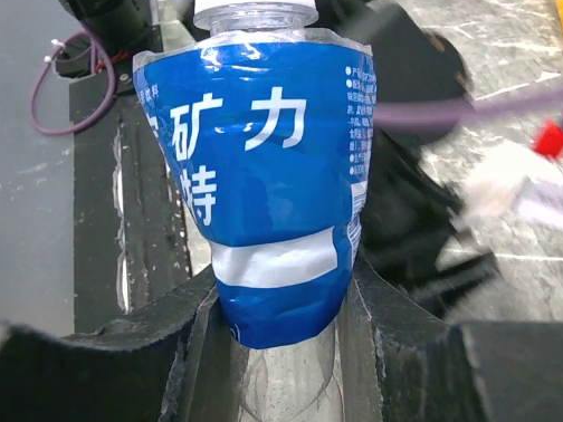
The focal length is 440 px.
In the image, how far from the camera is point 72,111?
1.836 ft

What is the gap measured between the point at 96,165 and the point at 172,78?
0.461 m

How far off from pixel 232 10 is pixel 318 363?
83 millimetres

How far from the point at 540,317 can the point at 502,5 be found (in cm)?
37.9

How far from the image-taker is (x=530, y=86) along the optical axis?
450mm

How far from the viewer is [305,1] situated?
10.4 centimetres

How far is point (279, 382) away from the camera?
0.320 feet

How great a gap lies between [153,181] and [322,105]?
0.424m

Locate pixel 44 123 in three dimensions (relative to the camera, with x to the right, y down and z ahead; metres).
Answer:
(-0.296, -0.110, 0.560)

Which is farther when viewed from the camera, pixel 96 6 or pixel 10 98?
pixel 10 98

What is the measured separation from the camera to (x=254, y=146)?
0.287ft

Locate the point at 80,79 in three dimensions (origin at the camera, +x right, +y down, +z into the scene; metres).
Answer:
(-0.260, -0.171, 0.580)

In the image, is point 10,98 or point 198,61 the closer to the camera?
point 198,61

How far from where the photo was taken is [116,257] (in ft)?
1.484

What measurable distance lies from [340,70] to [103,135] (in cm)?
49.3

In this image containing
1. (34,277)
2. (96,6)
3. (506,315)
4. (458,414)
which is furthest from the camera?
(96,6)

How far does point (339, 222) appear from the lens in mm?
95

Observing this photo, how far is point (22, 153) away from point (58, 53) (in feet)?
0.534

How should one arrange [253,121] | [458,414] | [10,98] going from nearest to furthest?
[458,414] < [253,121] < [10,98]

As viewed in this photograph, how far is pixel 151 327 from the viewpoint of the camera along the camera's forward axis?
0.079 m

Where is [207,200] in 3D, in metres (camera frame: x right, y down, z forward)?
(-0.015, -0.002, 0.091)

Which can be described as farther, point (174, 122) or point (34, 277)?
point (34, 277)

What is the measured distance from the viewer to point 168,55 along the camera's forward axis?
0.092 m
